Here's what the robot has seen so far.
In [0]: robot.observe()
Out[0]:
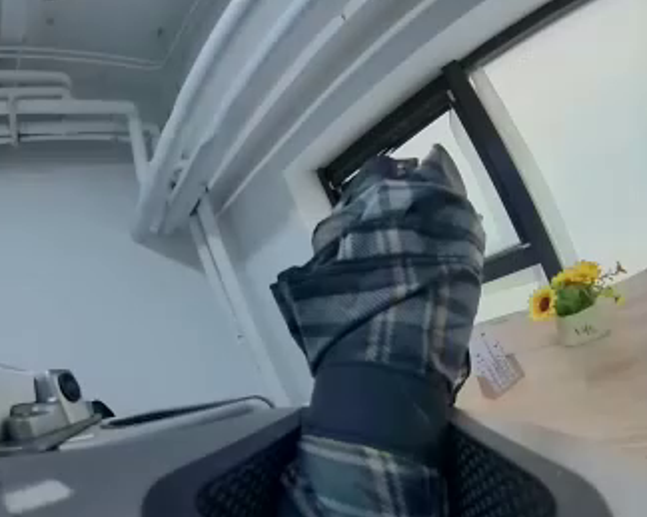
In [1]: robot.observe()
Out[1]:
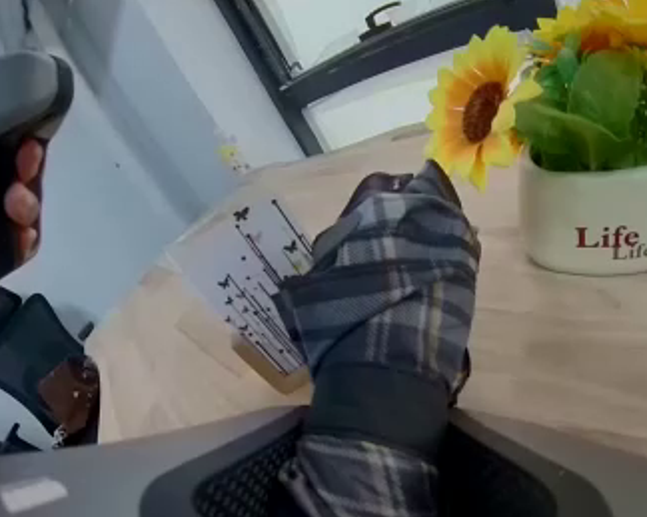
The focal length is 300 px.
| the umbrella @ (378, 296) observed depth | 0.09 meters |
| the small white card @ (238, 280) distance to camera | 0.21 meters |
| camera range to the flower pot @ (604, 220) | 0.13 meters |
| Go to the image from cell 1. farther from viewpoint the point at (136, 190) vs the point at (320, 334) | the point at (136, 190) |
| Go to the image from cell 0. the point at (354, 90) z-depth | 1.18 meters |
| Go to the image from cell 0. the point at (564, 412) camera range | 0.37 meters |
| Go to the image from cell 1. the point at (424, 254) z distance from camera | 0.10 meters |
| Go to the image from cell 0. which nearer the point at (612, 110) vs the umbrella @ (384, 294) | the umbrella @ (384, 294) |
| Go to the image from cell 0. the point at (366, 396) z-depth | 0.09 meters |
